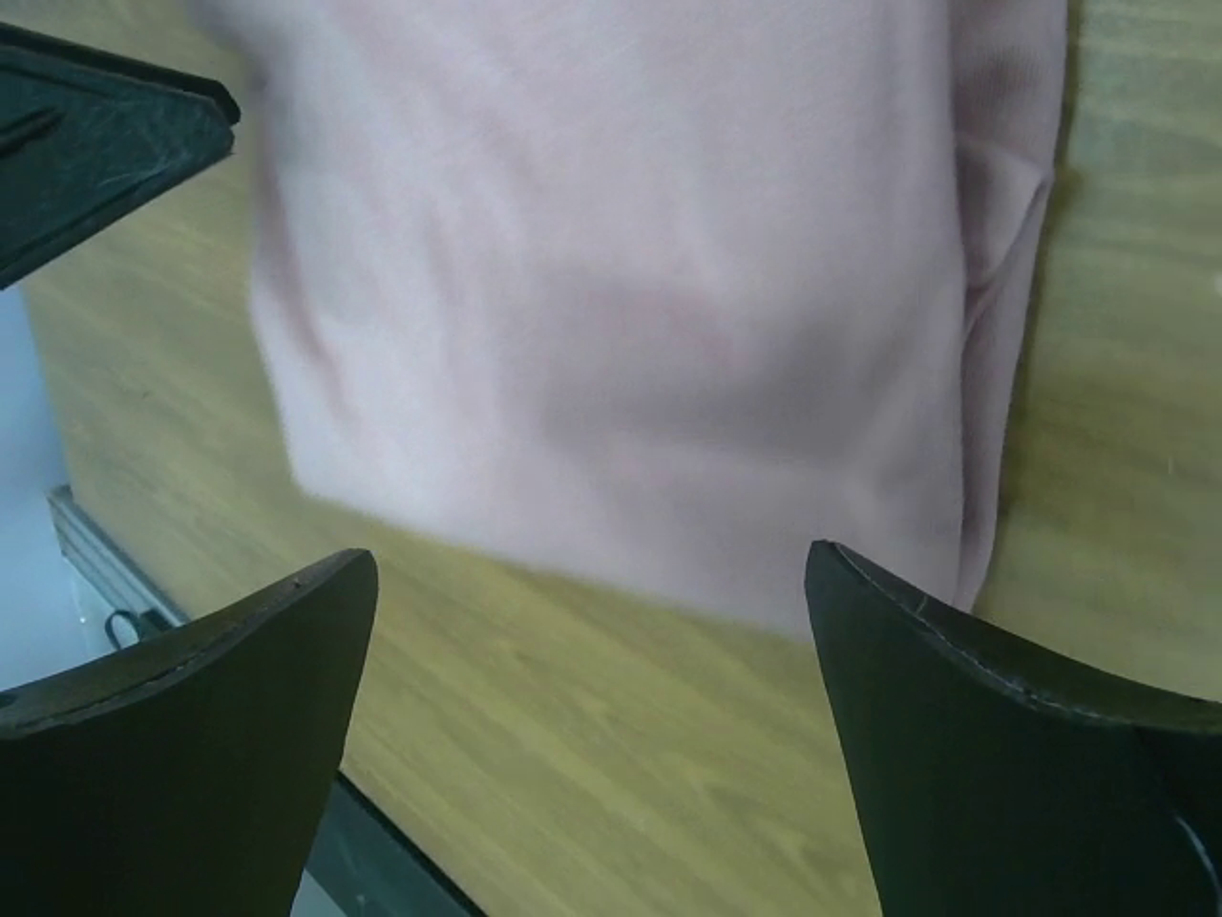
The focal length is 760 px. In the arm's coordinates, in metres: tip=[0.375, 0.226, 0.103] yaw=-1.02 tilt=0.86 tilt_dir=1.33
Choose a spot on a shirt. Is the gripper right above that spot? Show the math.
Shirt: pixel (611, 249)
Where the gripper would land: (734, 486)
Offset right in the image ≈ -0.033 m
Offset up in the image ≈ 0.058 m
Image right, in the arm's axes = (cos(yaw), sin(yaw)) = (cos(-1.02), sin(-1.02)) = (0.523, -0.852)
Image up, in the arm's axes = (-sin(yaw), cos(yaw)) = (0.852, 0.523)
Move = offset right × image right + offset up × image up = -0.033 × (0.523, -0.852) + 0.058 × (0.852, 0.523) = (0.032, 0.058) m
Goal = tip + move = (0.375, 0.226) + (0.032, 0.058) = (0.407, 0.284) m
Length of the move = √(0.032² + 0.058²) = 0.066 m
Lined up (within 0.02 m)? 0.066 ≥ 0.02, so no
